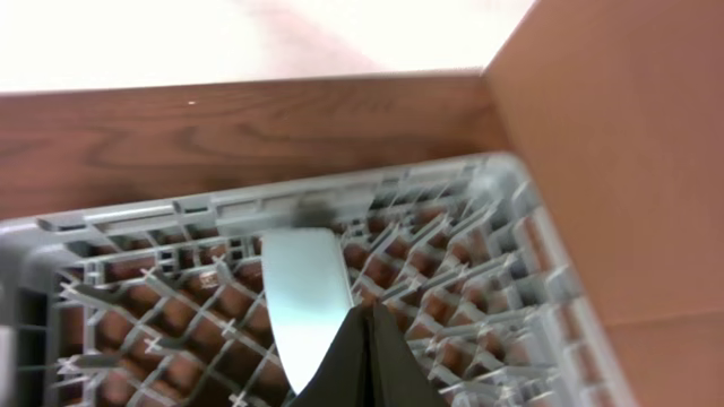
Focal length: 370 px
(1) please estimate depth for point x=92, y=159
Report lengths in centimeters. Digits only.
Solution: 39.9
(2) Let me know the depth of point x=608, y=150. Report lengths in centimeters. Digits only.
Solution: 41.3
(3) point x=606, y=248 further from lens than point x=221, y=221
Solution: Yes.
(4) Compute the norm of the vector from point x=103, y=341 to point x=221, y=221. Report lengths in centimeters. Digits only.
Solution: 15.0
